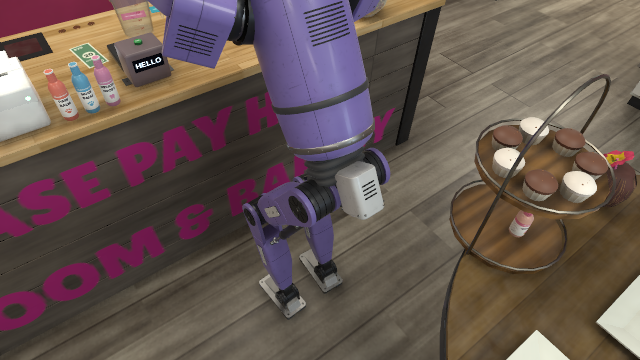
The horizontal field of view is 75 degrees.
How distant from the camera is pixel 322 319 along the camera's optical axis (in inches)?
65.01

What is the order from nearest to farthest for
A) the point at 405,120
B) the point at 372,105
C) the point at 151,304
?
the point at 151,304
the point at 372,105
the point at 405,120

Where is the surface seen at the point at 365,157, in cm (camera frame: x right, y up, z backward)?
(11.9, 5.9, -109.1)

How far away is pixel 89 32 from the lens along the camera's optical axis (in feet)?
4.888

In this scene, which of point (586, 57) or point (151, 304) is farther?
point (586, 57)

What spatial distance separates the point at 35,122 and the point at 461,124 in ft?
6.968

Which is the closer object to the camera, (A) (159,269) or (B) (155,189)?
(B) (155,189)

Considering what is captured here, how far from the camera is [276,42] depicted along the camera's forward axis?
0.828 m

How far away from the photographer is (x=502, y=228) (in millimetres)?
1018

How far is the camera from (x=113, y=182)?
1350 millimetres

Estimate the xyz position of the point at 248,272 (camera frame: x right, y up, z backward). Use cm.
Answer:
(-30.6, -39.5, -178.1)

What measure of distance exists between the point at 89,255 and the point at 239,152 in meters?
0.645

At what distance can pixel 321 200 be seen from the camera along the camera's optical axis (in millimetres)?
1006

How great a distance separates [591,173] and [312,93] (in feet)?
1.891

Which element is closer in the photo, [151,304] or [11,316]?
[11,316]

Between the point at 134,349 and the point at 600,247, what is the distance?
1.544 meters

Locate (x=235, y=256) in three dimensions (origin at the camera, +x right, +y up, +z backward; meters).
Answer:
(-0.371, -0.336, -1.832)

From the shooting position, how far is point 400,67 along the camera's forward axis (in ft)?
6.303

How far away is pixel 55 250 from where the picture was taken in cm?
137.8

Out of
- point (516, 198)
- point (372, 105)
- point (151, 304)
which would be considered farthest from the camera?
point (372, 105)

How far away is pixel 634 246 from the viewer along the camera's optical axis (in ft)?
3.317

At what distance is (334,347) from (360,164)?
890 millimetres

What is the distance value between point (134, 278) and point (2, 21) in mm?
1795
